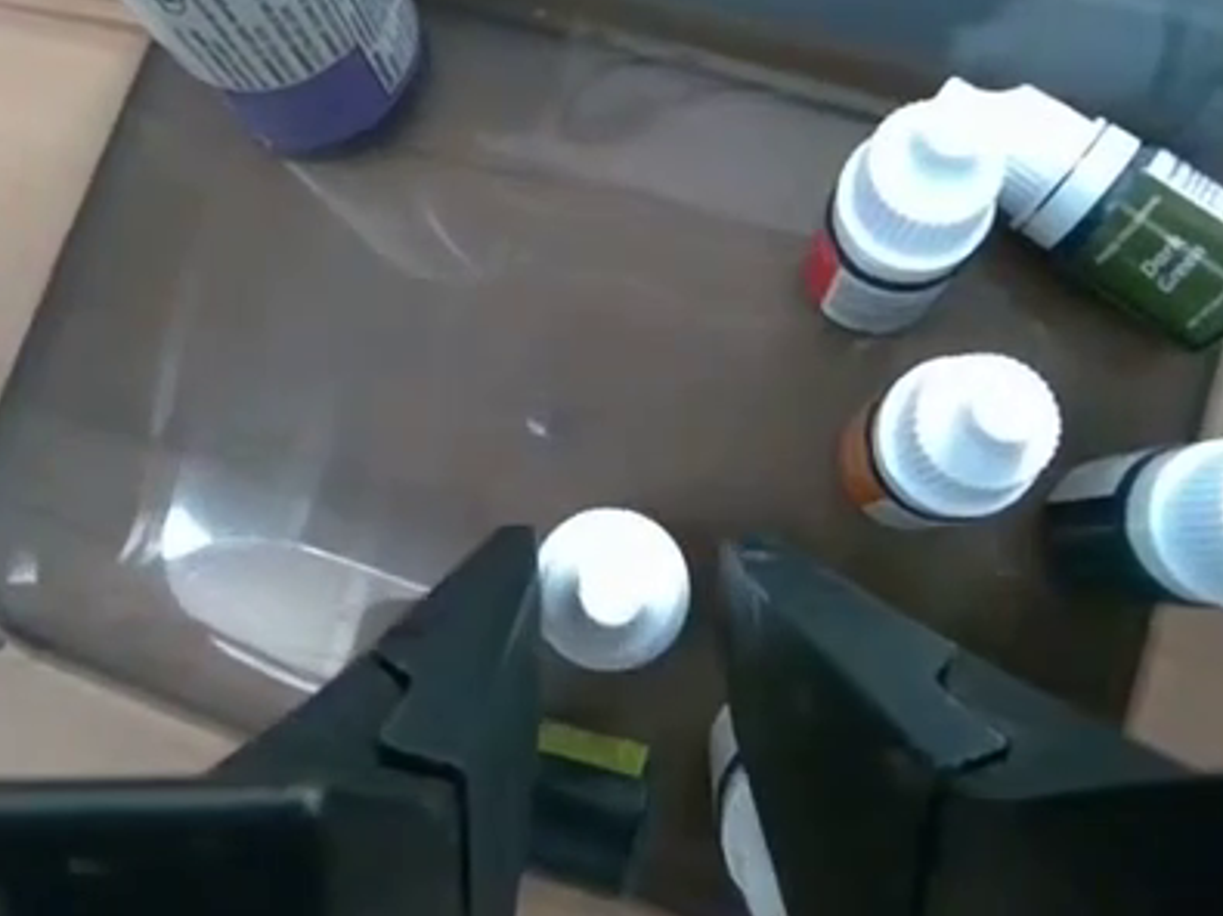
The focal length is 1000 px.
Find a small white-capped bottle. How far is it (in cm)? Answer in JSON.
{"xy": [948, 450], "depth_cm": 10.1}
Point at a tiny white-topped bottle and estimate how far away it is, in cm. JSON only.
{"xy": [1218, 524], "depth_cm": 9.8}
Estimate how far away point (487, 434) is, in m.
0.15
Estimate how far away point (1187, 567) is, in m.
0.10
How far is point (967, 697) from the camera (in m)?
0.07
